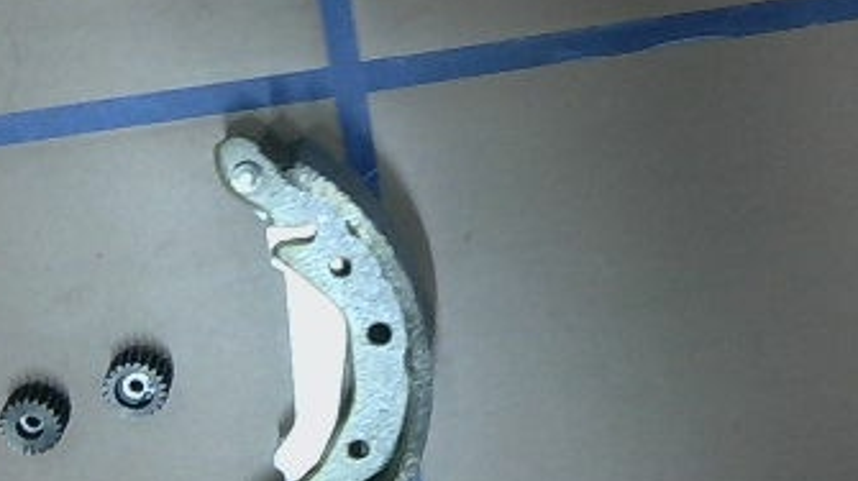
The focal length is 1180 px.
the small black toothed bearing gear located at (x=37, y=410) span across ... 22 mm
